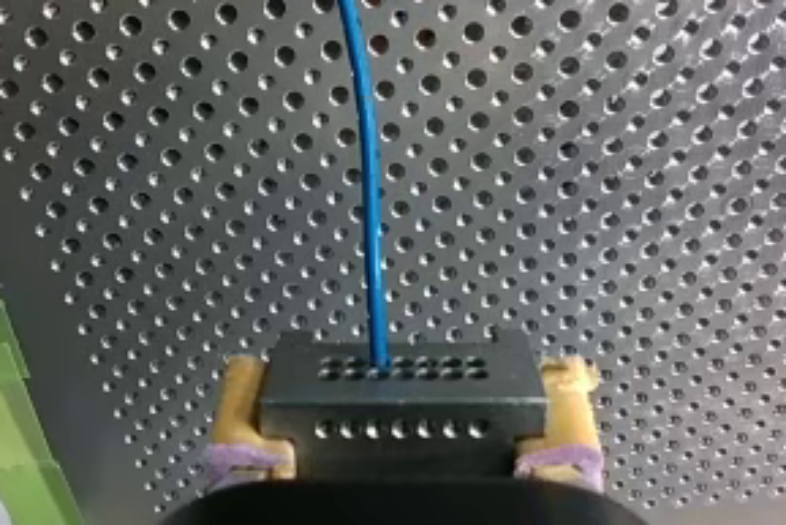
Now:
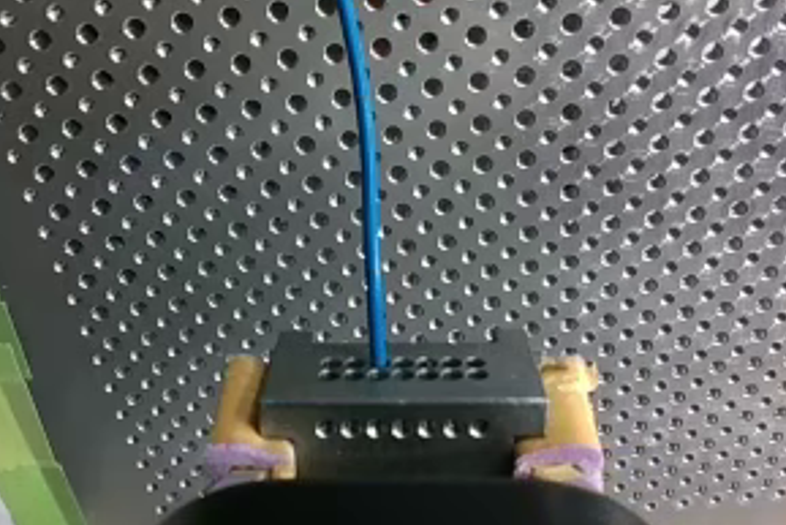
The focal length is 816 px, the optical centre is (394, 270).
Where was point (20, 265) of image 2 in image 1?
[17, 263]
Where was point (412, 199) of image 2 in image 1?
[409, 197]
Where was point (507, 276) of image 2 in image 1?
[505, 273]
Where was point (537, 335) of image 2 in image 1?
[535, 333]
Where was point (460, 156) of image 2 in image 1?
[458, 153]
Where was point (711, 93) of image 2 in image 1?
[709, 90]
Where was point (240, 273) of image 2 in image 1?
[238, 271]
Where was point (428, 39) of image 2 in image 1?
[425, 36]
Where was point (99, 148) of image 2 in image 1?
[96, 145]
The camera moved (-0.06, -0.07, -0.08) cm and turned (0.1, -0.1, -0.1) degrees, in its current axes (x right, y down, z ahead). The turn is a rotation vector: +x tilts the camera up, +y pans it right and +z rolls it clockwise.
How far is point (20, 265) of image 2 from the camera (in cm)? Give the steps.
In image 1: (17, 263)
Lens distortion: small
Corrected for the turn = (17, 263) rotated by (-0.1, 0.1, 0.1) degrees = (19, 264)
Parallax in x = 19 - 20 = -1 px, too small to triangulate
Depth by eye ≈ 40.3 cm
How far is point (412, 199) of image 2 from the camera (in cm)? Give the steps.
In image 1: (409, 197)
Lens distortion: small
Corrected for the turn = (409, 197) rotated by (-0.1, 0.1, 0.1) degrees = (411, 198)
Parallax in x = 411 - 412 = -1 px, too small to triangulate
Depth by eye ≈ 38.7 cm
